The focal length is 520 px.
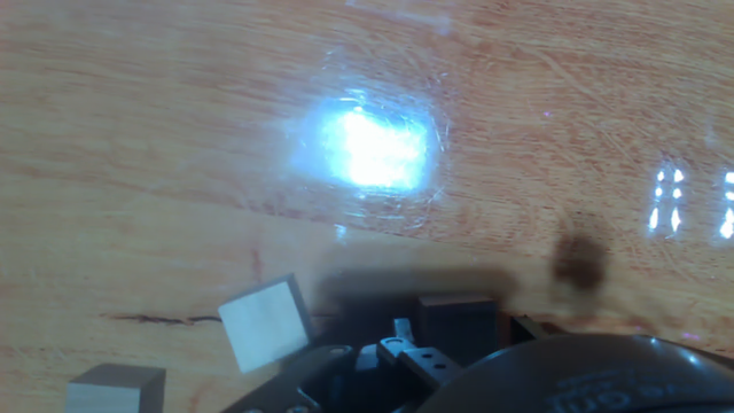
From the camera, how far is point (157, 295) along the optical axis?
24.3 centimetres

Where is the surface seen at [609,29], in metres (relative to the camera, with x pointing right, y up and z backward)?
(0.114, 0.087, -0.253)

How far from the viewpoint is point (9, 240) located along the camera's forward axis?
0.787 feet

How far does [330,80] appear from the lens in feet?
0.810

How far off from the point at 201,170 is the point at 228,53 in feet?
0.186

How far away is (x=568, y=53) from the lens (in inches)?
9.92

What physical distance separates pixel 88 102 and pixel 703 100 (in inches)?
11.59

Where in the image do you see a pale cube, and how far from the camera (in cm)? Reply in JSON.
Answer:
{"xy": [266, 326], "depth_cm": 21.5}

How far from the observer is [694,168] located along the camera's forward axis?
0.837 ft

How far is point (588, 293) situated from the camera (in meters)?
0.252

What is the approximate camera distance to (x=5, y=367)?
23.9cm

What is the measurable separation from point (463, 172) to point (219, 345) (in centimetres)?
14.2

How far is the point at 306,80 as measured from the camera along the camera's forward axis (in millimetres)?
246

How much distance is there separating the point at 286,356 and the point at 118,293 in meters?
0.089

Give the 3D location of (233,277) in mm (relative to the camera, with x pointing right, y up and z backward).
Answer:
(-66, -32, -245)
